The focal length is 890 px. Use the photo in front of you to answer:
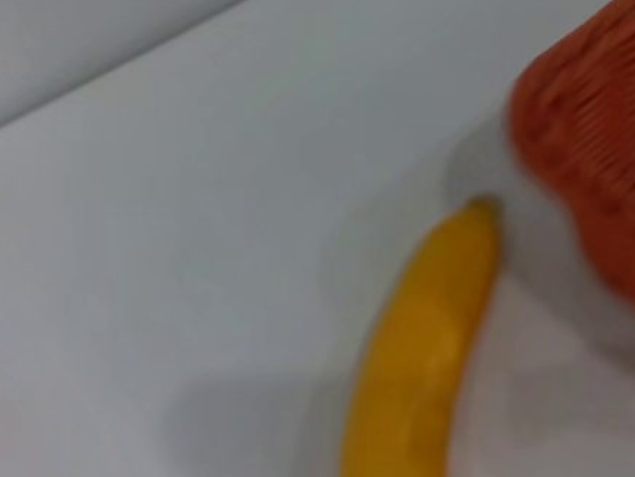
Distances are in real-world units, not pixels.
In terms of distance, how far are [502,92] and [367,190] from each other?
0.081 m

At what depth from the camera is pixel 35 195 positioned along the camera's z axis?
425 mm

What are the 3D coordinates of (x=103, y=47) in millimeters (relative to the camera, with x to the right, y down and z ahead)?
(-111, -99, 465)

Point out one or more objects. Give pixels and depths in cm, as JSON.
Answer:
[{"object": "banana", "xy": [417, 385], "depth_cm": 31.9}]

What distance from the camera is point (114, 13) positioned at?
453 mm

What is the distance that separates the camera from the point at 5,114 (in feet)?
1.532

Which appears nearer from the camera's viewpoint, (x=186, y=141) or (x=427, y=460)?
(x=427, y=460)

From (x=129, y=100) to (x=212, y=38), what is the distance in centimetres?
5.3

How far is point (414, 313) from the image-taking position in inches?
13.11

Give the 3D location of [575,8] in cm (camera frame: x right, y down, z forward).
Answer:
(12.6, -11.2, 43.4)

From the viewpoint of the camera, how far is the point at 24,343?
0.389 meters

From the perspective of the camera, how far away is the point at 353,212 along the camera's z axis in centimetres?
39.7

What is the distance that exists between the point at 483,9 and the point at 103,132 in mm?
197

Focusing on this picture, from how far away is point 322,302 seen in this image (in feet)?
1.242

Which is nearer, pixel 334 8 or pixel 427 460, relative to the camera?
pixel 427 460

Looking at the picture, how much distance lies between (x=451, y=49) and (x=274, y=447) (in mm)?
209

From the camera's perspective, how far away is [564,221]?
1.249 ft
